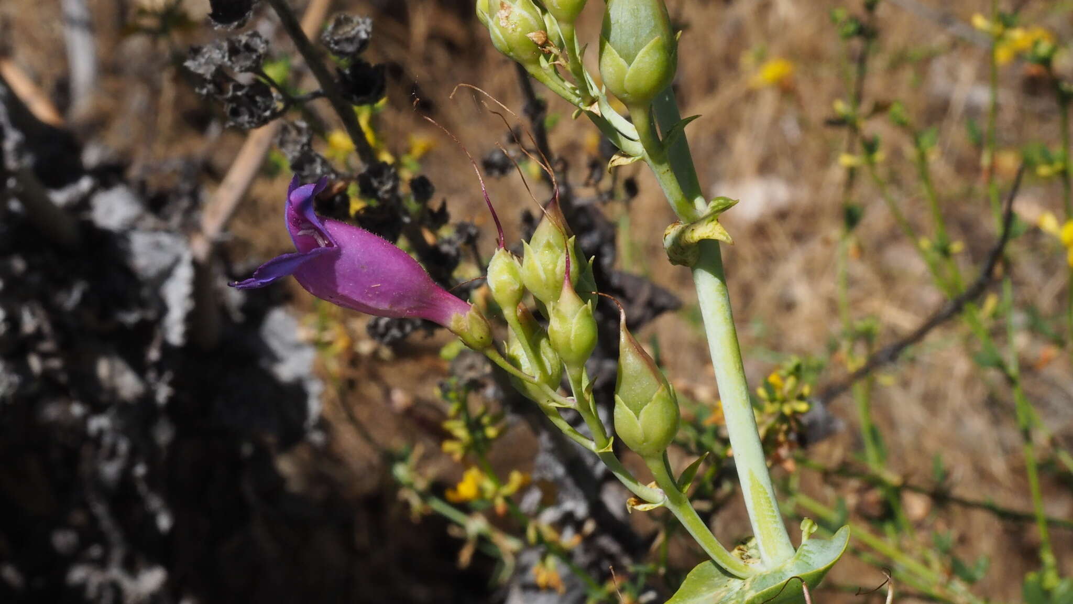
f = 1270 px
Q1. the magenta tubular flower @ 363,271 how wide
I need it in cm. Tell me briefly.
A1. Just about 1 cm.

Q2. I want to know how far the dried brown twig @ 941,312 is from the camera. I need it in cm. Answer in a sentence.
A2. The depth is 24 cm.

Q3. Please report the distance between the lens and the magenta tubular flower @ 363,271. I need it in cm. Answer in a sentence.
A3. The depth is 16 cm.

